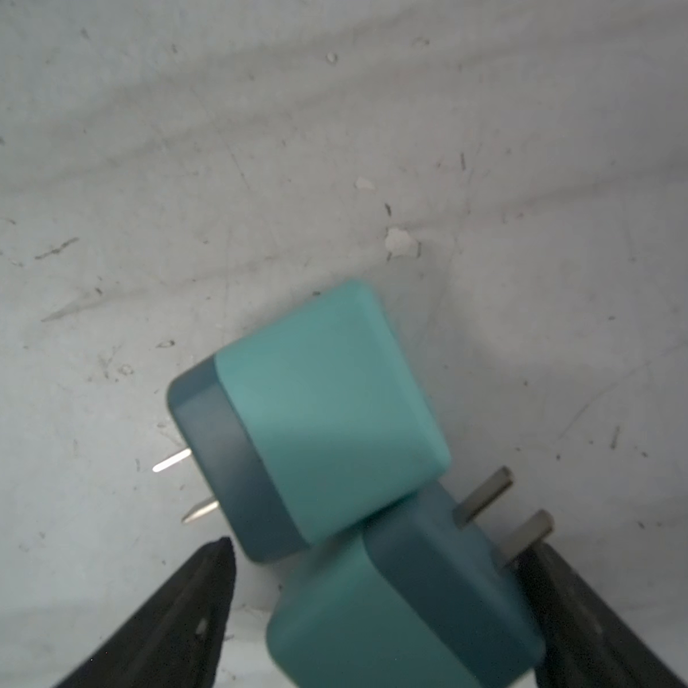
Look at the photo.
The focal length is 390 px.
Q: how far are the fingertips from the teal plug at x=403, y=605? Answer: approximately 2.3 cm
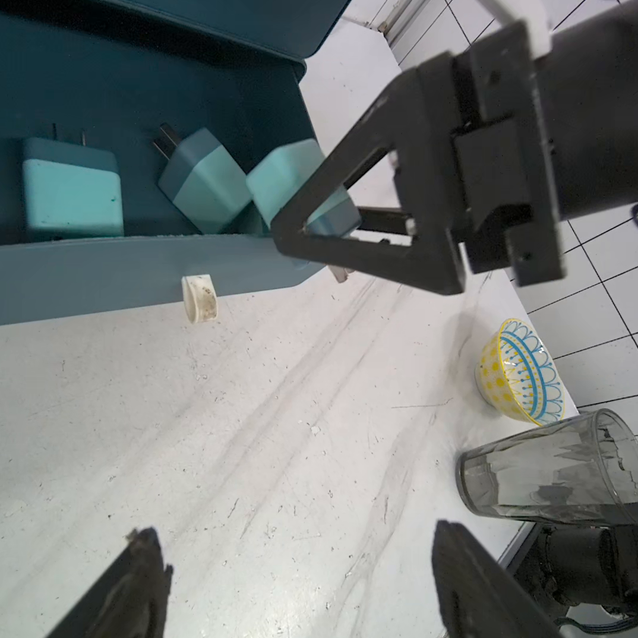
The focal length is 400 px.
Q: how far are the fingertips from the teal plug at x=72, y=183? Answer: approximately 13.5 cm
